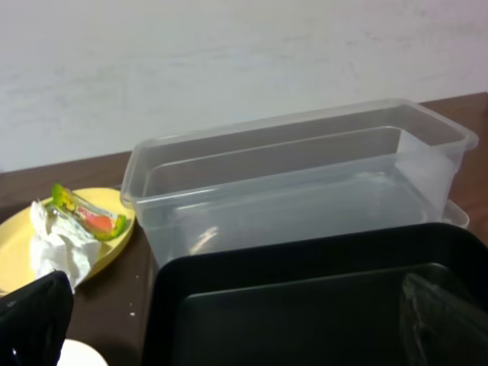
**how far left or right do the fingers have to go to be in line with the white napkin at (64,247)
Report lengths in centimetres.**
left by 17.9

**Do I correct left or right to get aligned with the yellow plate at (1,272)?**
left

**What advance is still needed to bring the fingertips level with the white napkin at (64,247), in centimetres? Leave out the unit.**
21.8

